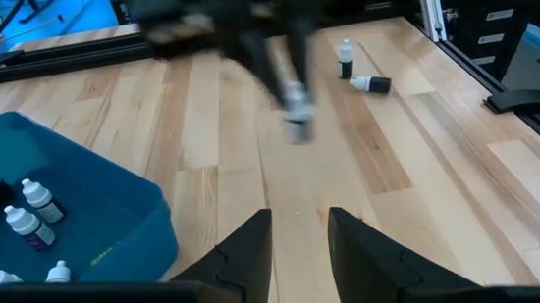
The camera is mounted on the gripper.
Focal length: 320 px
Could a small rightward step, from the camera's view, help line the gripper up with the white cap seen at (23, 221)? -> no
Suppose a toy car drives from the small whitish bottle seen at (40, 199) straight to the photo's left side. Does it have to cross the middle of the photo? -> no
